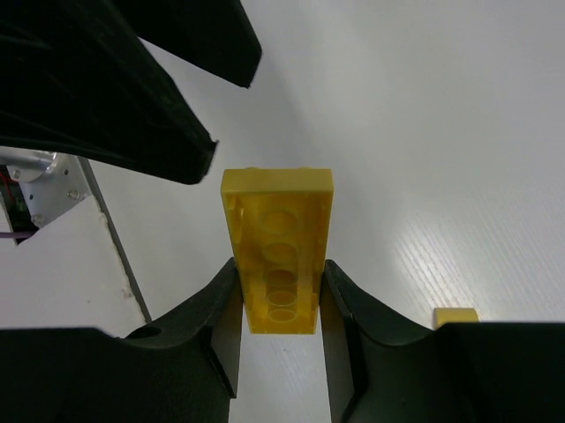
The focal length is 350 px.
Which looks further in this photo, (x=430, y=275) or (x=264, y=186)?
(x=430, y=275)

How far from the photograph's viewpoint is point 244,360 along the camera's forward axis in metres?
0.34

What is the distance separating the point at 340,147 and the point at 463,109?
4.37 inches

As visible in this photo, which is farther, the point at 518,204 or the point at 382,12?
the point at 382,12

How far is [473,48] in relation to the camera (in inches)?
11.86

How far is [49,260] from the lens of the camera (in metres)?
0.41

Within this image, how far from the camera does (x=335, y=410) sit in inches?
4.17

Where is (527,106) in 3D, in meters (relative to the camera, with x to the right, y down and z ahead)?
(0.200, -0.092, 0.288)

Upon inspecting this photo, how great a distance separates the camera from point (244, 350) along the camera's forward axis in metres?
0.34

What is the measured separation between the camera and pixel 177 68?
38.1cm

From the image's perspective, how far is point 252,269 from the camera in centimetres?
12.5

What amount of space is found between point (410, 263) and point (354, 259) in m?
0.05

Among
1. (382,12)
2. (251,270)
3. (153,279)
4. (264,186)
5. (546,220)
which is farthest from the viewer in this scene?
(153,279)

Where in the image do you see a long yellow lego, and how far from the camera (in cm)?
(278, 256), 11.9 cm

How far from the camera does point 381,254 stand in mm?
314

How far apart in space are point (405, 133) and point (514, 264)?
0.14m

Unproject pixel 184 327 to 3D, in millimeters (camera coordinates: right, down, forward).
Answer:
(-23, 25, 78)

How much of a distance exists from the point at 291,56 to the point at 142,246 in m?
0.26
